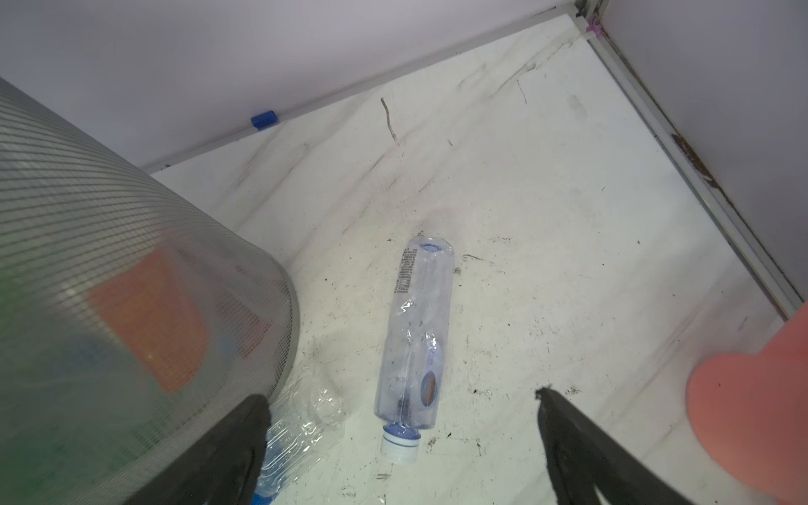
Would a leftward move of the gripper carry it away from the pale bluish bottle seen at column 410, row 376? Yep
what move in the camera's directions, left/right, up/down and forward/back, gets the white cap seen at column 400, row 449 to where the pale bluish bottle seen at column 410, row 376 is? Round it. 1 cm right / 5 cm up / 1 cm forward
